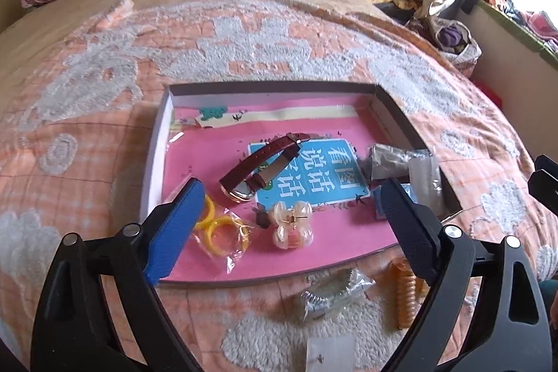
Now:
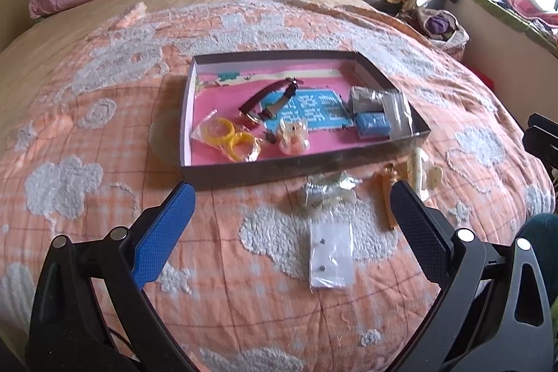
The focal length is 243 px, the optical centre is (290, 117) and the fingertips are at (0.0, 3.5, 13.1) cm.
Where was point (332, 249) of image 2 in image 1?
[330, 365]
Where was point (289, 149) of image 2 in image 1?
[285, 244]
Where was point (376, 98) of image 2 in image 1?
[401, 161]
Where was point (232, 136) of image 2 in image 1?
[211, 222]
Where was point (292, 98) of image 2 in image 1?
[294, 158]
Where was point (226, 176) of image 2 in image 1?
[203, 283]
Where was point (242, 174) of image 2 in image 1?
[224, 283]
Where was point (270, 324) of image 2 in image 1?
out of view
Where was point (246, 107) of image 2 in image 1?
[230, 180]
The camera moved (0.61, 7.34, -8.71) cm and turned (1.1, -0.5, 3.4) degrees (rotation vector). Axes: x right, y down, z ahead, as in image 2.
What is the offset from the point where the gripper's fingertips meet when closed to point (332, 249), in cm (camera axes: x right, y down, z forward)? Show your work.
Same point in image 1: (330, 365)
Lens distortion: too large to triangulate
Depth ≈ 19.1 cm
Right of the camera ≈ 3.7 cm
Down from the camera ≈ 11.7 cm
Offset = (right, down, depth) - fingertips = (3.7, 11.7, 19.1) - (0.0, 3.5, 13.1) = (3.7, 8.2, 6.0) cm
If I closed now, would that point be between the fingertips? no
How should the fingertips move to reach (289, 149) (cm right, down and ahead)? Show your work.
Same point in image 1: (285, 244)
Lens distortion: too large to triangulate
Depth ≈ 26.5 cm
Right of the camera = (x - centre x) * depth / focal length = (289 - 290) * 26.5 / 243 = -0.1 cm
Down from the camera = (y - centre y) * depth / focal length = (149 - 117) * 26.5 / 243 = 3.5 cm
Offset = (right, down, depth) - fingertips = (-0.1, 3.5, 26.5) - (0.0, 3.5, 13.1) = (-0.1, 0.0, 13.4) cm
If I closed now, would that point be between the fingertips? no
